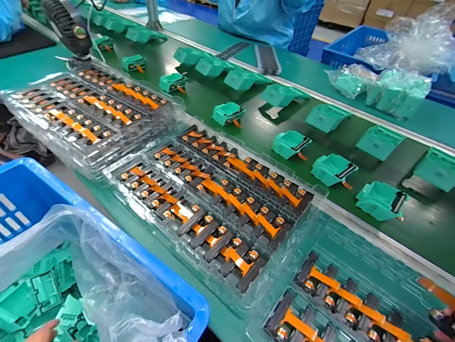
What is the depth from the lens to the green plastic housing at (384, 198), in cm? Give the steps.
Opposite edges: (355, 198), (407, 198)
Actual size across the view ≈ 11.2 cm
Size in the image = 407 - 355 = 52 px
Focal length ≈ 230 px
Distance = focal length × actual size / size in the image = 230 × 11.2 / 52 = 49.5 cm
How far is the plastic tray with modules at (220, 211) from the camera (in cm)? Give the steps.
Opposite edges: (103, 171), (266, 285)
Actual size across the view ≈ 40.7 cm
Size in the image = √((266 - 103)² + (285 - 171)²) = 199 px
Distance = focal length × actual size / size in the image = 230 × 40.7 / 199 = 47.0 cm
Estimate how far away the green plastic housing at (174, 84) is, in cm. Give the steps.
Opposite edges: (158, 83), (186, 83)
Actual size across the view ≈ 9.6 cm
Size in the image = 186 - 158 = 28 px
Distance = focal length × actual size / size in the image = 230 × 9.6 / 28 = 78.9 cm
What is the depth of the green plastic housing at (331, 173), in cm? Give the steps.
Opposite edges: (310, 171), (351, 186)
Actual size across the view ≈ 10.3 cm
Size in the image = √((351 - 310)² + (186 - 171)²) = 44 px
Distance = focal length × actual size / size in the image = 230 × 10.3 / 44 = 53.8 cm
